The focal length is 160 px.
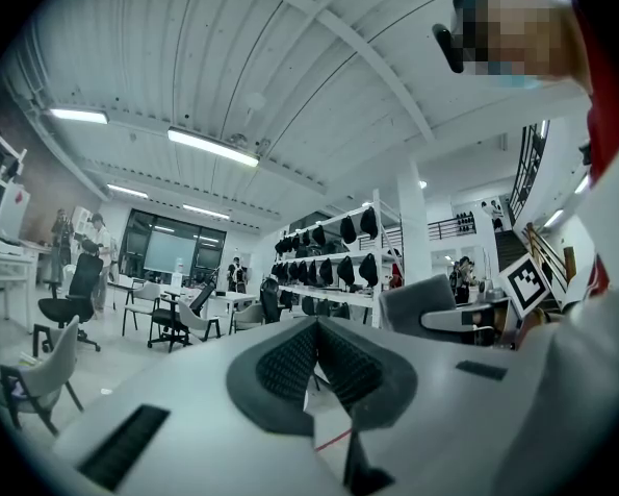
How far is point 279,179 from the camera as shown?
9.092 ft

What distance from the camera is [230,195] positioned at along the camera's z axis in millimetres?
3408

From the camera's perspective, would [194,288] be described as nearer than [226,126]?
No

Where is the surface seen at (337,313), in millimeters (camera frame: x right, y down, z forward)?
(244, 573, 1316)

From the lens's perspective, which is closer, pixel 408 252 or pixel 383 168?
pixel 408 252

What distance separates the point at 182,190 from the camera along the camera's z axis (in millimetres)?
2965

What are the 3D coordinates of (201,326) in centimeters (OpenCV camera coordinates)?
(-111.5, 82.0, 136.0)

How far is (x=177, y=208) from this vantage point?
13.540 ft

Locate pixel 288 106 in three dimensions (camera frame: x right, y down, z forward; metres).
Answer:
(-0.238, -1.539, 1.348)

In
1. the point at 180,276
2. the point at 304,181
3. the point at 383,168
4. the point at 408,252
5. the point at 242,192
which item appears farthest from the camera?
the point at 180,276

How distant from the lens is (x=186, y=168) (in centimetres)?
237.7

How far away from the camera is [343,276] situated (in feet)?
4.50

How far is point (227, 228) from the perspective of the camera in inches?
189.09

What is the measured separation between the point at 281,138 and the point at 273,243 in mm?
3903

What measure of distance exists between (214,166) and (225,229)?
2.77 meters

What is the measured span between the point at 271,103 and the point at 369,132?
3.983ft

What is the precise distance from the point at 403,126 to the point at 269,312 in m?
2.74

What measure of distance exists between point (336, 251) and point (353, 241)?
424 millimetres

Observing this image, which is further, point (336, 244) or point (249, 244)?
point (249, 244)

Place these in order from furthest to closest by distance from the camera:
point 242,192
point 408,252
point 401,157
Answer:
point 242,192, point 401,157, point 408,252

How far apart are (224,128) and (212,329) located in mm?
2467

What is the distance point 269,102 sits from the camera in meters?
1.29

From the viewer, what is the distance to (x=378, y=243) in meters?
1.22
